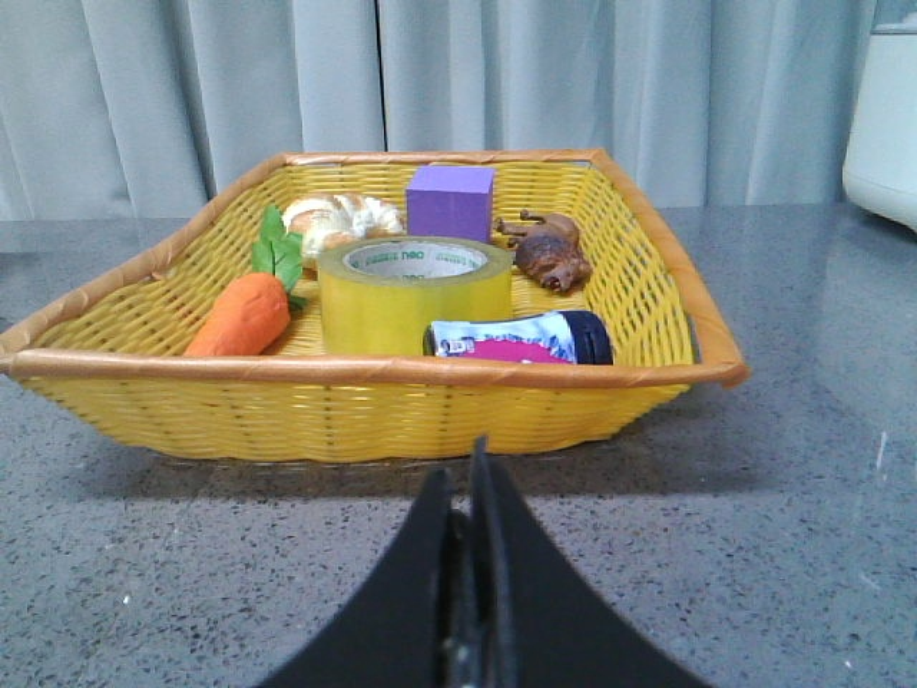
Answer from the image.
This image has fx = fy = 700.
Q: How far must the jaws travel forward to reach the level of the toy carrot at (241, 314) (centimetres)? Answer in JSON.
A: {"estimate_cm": 26.3}
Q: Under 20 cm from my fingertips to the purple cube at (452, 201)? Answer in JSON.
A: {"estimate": false}
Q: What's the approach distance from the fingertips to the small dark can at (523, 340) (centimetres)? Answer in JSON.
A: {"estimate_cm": 18.5}
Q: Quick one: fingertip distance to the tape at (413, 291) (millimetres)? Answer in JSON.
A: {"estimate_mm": 243}
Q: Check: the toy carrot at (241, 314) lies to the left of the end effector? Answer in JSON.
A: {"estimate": true}
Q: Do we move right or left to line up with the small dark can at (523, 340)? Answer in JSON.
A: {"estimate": "right"}
